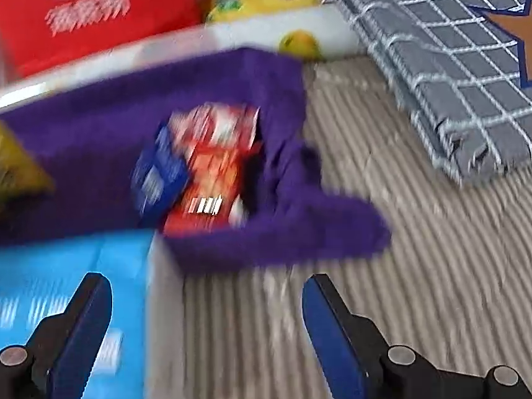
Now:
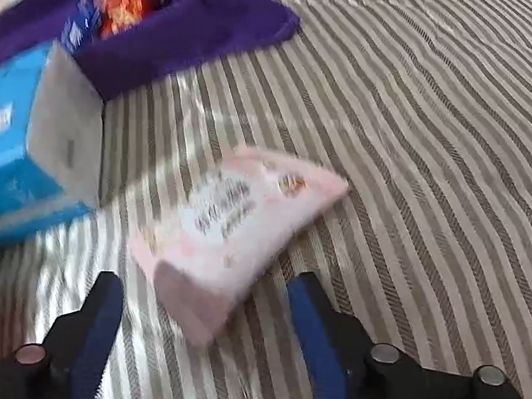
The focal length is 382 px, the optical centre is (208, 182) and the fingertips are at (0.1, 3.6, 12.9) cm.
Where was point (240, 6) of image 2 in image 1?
[341, 214]
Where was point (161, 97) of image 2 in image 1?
[248, 300]
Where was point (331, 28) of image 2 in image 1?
[416, 244]
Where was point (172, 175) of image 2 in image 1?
out of view
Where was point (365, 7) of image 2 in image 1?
[448, 220]
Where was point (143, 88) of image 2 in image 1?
[228, 279]
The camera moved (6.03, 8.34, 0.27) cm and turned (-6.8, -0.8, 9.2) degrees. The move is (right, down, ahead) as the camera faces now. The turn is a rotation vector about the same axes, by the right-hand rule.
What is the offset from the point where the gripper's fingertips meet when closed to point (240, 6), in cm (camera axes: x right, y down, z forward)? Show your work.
In image 1: (341, 214)
Lens distortion: too large to triangulate
Depth by eye ≈ 20.2 cm
Right of the camera ≈ 1.9 cm
Down from the camera ≈ -10.1 cm
Offset = (right, down, depth) − fingertips = (1.9, -10.1, 20.2) − (0.1, 3.6, 12.9) = (1.8, -13.7, 7.3) cm
Between the fingers? no
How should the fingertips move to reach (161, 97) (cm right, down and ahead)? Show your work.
In image 1: (248, 300)
Lens distortion: small
Without the rotation = (248, 300) rotated by (6.8, 0.8, -9.2) degrees = (267, 244)
Parallax in y = 244 − 97 = 147 px
Pixels from centre = 244 − 182 = 62 px
Depth = (focal length × move down − pixels from centre × move ahead) ÷ parallax = (382 × 8.34 − 62 × 0.27) ÷ 147 = (3185.88 − 16.74) ÷ 147 = 3169.14 ÷ 147 = 21.6 cm
Right of the camera = (x − centre x) × depth ÷ focal length = (161 − 208) × 21.6 ÷ 382 = -2.7 cm
Down from the camera = (y − centre y) × depth ÷ focal length = (97 − 182) × 21.6 ÷ 382 = -4.8 cm
Offset = (right, down, depth) − fingertips = (-2.7, -4.8, 21.6) − (0.1, 3.6, 12.9) = (-2.8, -8.4, 8.7) cm
Between the fingers? no
